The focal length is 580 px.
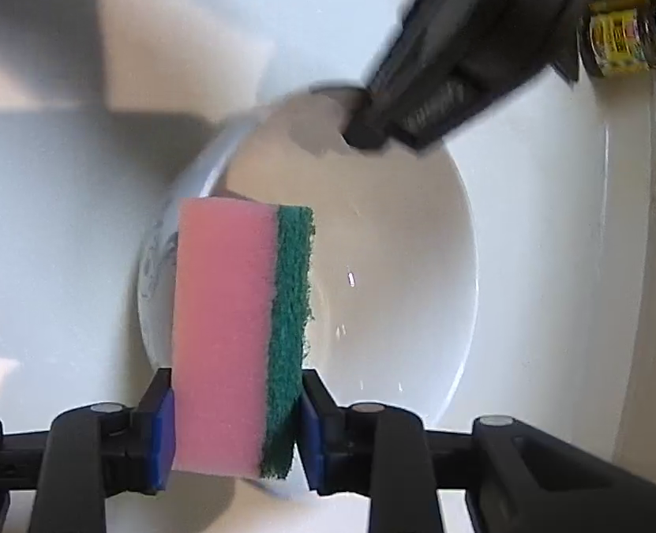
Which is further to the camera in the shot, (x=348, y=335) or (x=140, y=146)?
(x=348, y=335)

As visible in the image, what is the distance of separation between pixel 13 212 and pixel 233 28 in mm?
124

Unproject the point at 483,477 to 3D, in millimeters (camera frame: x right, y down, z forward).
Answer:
(24, 32, 84)

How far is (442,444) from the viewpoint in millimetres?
96

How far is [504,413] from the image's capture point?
415 mm

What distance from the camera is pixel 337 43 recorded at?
0.931 feet

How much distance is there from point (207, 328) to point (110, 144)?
0.382 feet

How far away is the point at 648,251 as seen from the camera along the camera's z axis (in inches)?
19.84

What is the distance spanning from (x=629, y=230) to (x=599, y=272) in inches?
2.03

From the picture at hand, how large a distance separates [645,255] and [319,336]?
38.9 centimetres

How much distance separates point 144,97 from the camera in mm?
214

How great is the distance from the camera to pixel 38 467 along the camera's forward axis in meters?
0.086

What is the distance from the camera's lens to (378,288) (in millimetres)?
258

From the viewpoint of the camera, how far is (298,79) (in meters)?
0.267

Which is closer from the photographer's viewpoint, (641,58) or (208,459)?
(208,459)

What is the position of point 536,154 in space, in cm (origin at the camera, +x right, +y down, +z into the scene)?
(16.1, -8.2, 42.7)

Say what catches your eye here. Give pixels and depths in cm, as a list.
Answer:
- sponge [230,331]: 12.2 cm
- jars [628,34]: 47.1 cm

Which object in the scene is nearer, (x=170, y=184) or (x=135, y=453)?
(x=135, y=453)
